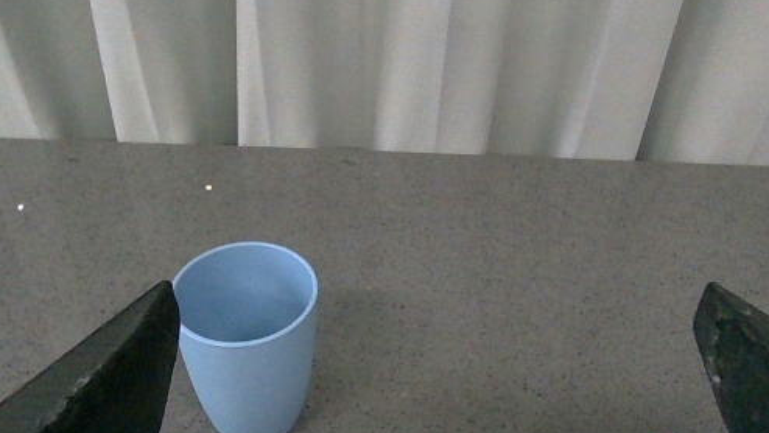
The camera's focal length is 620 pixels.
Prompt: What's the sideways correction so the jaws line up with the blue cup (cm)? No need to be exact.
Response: left: 9

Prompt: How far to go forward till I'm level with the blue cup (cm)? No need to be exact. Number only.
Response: 22

